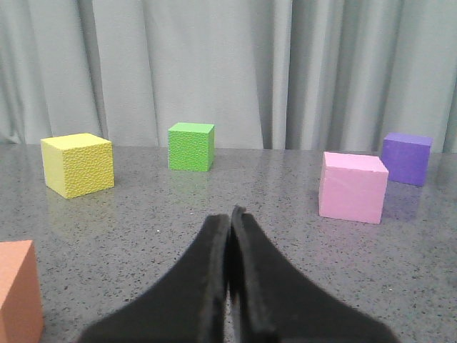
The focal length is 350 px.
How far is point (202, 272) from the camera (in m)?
0.078
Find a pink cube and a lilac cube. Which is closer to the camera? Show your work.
Pink cube: pixel (353, 186), depth: about 37.2 cm
Lilac cube: pixel (405, 155), depth: about 49.8 cm
Depths: 37.2 < 49.8
Closer to the camera: pink cube
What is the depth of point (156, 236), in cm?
33.5
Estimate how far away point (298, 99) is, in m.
0.667
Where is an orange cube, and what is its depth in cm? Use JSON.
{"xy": [21, 312], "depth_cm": 18.0}
